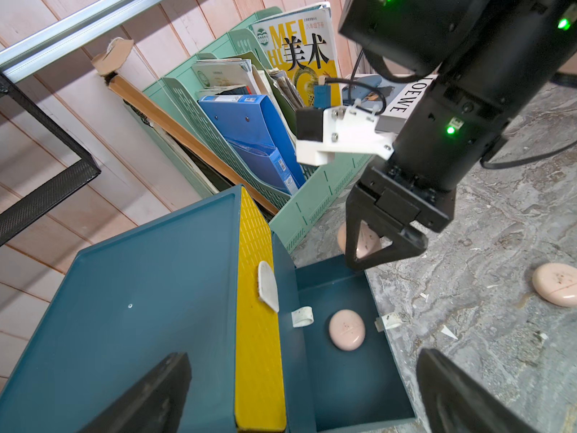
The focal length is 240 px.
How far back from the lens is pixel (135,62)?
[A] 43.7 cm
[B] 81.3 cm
[A] 43.7 cm
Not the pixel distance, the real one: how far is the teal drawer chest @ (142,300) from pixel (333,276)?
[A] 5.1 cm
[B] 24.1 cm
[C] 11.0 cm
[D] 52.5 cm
[B] 24.1 cm
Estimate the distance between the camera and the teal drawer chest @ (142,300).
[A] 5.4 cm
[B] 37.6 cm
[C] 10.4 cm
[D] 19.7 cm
[D] 19.7 cm
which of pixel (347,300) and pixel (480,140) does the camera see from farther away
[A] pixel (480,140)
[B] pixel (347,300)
[B] pixel (347,300)
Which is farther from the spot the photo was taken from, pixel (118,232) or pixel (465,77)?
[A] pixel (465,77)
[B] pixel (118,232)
[B] pixel (118,232)
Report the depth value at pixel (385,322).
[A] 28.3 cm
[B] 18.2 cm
[A] 28.3 cm
